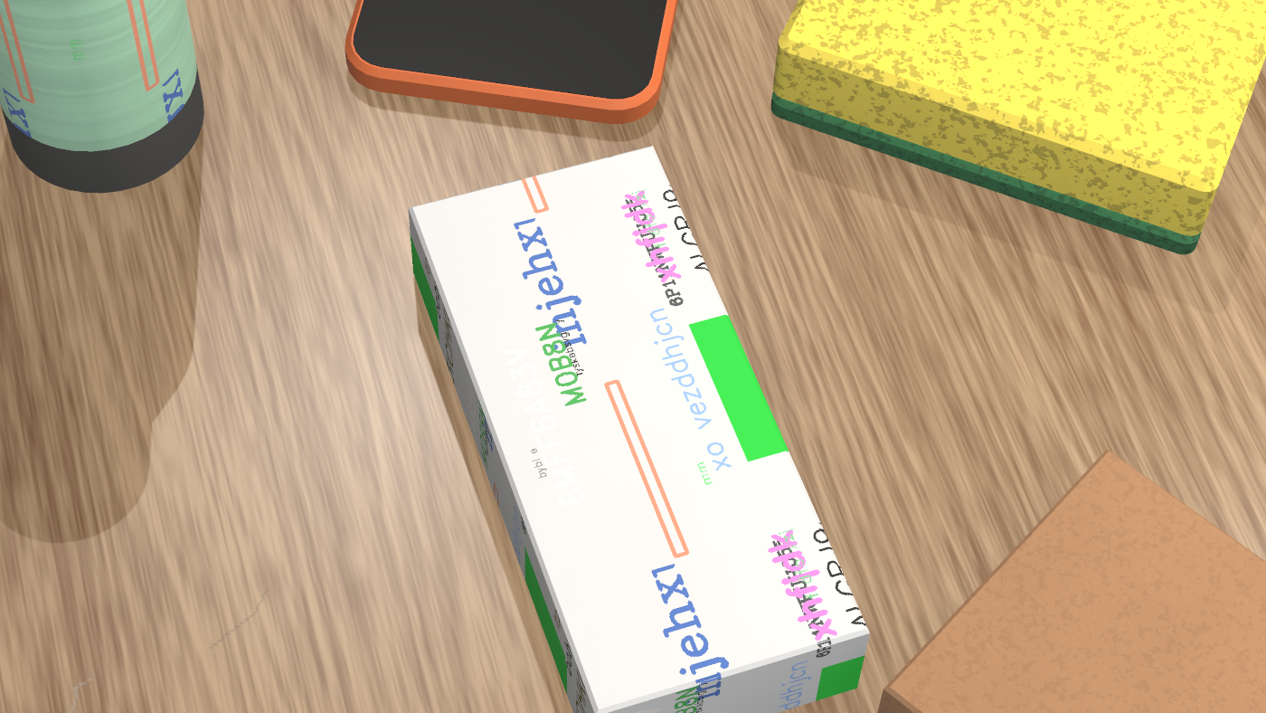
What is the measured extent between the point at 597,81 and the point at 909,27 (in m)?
0.072

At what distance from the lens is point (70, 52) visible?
0.512 metres

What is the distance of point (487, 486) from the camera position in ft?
1.678

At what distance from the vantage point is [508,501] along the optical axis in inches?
19.36

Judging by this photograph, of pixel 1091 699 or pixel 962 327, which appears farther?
pixel 962 327

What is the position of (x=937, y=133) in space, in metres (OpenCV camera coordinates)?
(0.068, -0.050, 0.550)

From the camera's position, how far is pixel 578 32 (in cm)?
57.1

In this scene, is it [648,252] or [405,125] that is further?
[405,125]

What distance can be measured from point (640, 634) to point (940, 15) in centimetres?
17.1

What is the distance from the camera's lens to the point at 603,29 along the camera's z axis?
1.875 feet

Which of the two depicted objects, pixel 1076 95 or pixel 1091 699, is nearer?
pixel 1091 699

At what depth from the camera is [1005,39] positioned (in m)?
0.550

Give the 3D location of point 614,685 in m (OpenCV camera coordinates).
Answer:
(-0.003, 0.061, 0.459)

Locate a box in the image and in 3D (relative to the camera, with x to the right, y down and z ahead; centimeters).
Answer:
[633,448], at (0.0, 1.8, 48.8)

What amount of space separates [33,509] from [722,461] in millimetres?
143

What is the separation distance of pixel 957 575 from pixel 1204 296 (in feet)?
0.305

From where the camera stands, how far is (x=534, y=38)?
0.569 meters

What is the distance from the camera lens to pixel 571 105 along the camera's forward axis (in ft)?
1.841
